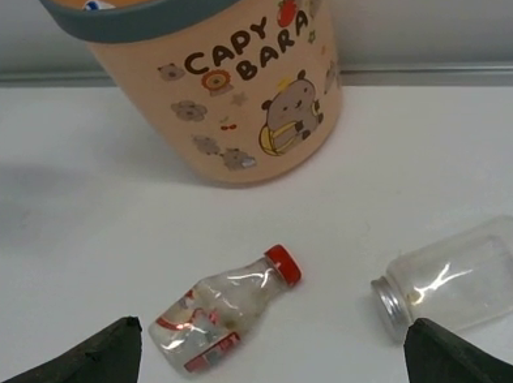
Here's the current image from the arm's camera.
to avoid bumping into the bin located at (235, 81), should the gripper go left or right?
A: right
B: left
A
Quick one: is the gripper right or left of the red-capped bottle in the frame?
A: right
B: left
A
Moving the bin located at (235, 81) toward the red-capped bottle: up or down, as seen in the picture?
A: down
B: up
A
